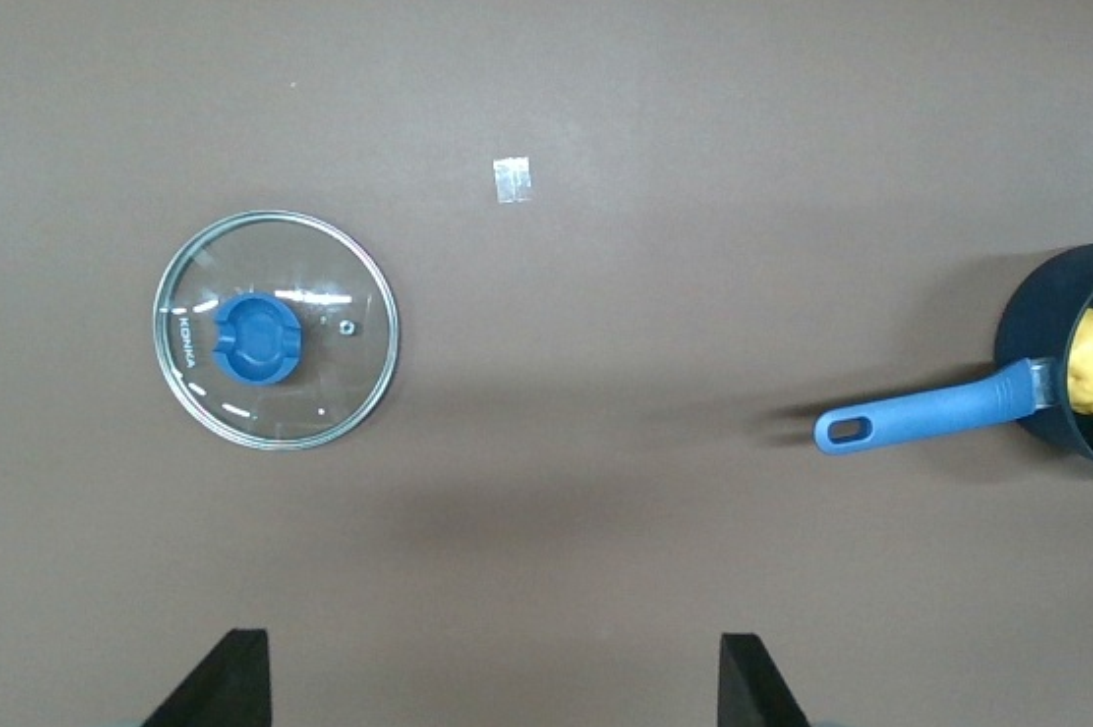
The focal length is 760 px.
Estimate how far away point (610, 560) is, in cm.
58.3
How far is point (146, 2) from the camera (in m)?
0.515
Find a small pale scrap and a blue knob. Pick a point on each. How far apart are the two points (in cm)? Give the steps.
Small pale scrap: at (512, 171), depth ≈ 54.1 cm
Blue knob: at (258, 329), depth ≈ 50.1 cm
Difference across the image ≈ 20.0 cm
Depth difference = 54.1 - 50.1 = 4.0 cm
Total distance = √(difference across the image² + depth difference²) = √(20.0² + 4.0²) = 20.4 cm
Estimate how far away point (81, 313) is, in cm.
54.2
